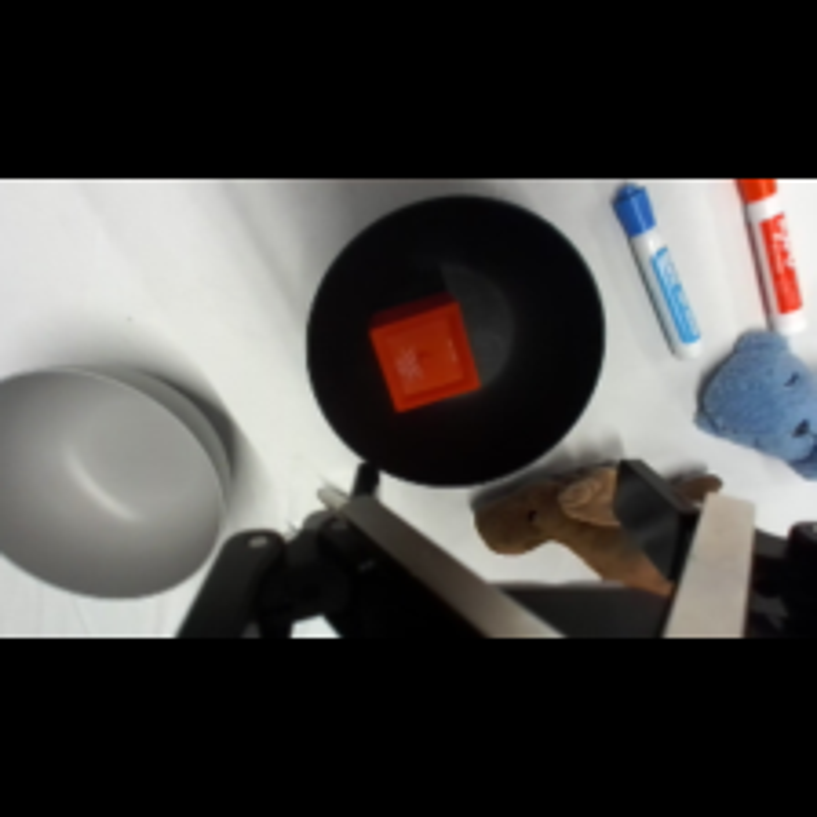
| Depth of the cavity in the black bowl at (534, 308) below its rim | 6 cm |
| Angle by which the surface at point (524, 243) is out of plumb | 24° |
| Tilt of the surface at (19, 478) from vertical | 25° |
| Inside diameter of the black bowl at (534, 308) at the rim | 16 cm |
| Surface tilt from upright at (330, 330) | 24° |
